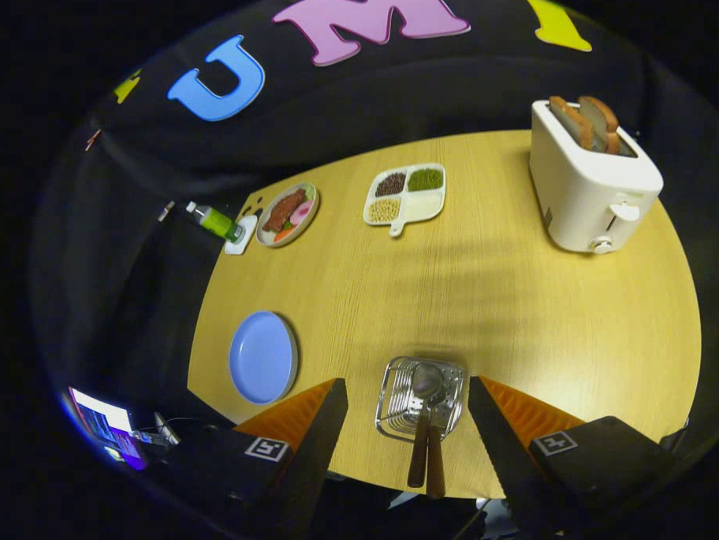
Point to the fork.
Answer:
(437, 456)

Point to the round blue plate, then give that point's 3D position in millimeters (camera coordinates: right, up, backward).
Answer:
(262,356), at (-197, -188, -459)

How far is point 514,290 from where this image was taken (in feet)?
0.921

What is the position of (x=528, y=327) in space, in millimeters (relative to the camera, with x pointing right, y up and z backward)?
(197, -77, -251)

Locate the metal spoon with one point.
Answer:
(422,421)

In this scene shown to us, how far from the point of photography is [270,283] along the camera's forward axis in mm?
560

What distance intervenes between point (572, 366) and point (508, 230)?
0.233 metres

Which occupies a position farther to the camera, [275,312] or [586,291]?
[275,312]

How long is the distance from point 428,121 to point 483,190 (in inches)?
11.55

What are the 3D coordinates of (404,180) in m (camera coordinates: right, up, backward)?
(0.083, 0.204, -0.479)

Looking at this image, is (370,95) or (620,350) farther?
(370,95)

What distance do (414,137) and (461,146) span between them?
0.497ft

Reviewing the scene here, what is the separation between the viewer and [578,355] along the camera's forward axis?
199 millimetres

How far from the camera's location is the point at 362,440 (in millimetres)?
290

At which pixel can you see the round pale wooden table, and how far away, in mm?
(527, 320), 255 mm

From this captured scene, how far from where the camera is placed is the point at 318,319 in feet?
1.424

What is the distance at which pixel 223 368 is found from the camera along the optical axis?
534 millimetres

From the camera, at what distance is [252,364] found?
0.466 m

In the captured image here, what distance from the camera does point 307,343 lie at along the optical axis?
0.423 meters

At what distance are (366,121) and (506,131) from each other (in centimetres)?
33.2

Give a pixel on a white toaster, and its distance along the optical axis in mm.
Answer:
[590, 182], 147 mm
